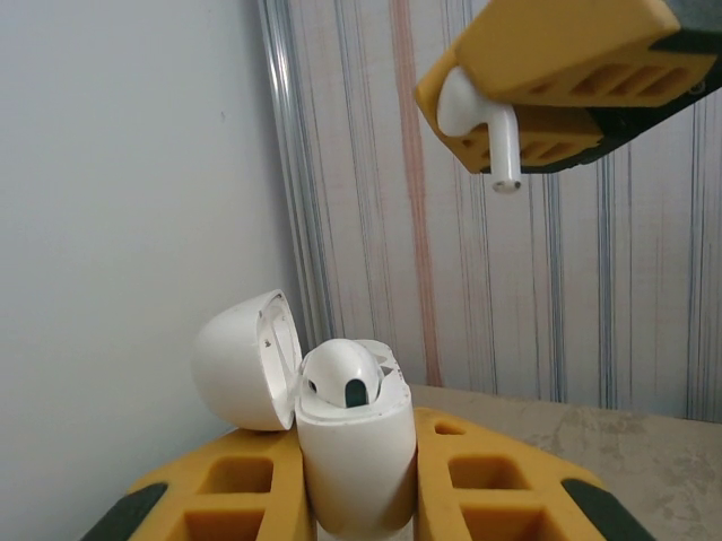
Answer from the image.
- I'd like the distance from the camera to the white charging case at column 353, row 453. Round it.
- 3 inches.
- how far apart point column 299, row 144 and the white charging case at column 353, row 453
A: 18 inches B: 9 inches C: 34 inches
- C
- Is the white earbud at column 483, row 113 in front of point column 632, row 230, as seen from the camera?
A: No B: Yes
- B
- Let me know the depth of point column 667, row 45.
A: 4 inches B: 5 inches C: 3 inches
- A
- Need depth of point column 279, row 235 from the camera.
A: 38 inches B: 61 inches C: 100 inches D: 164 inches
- A
